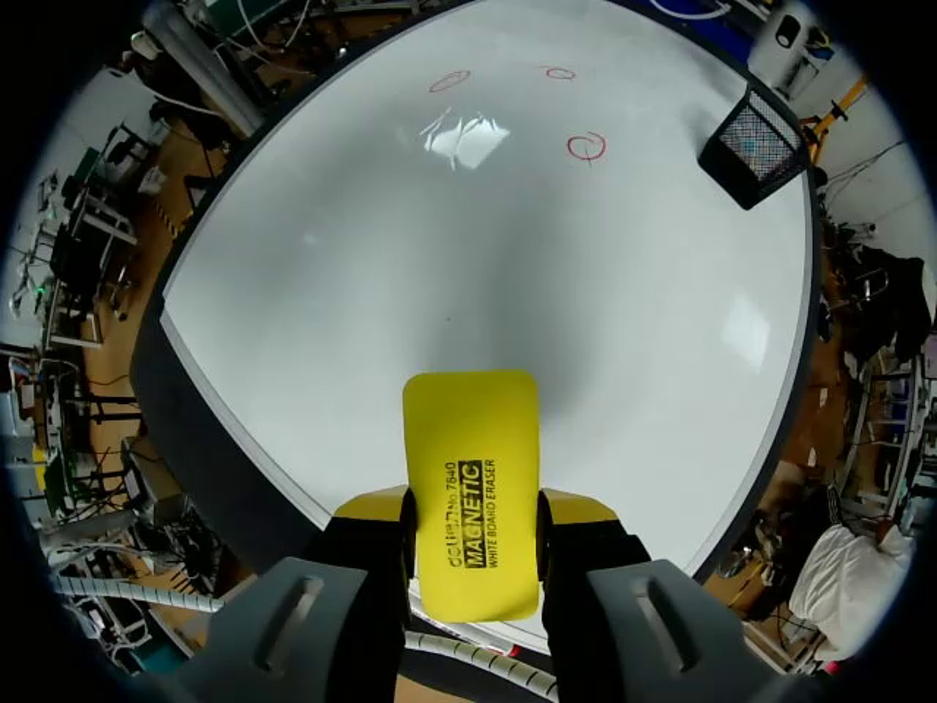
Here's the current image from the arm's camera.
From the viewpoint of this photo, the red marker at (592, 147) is 196 millimeters away.
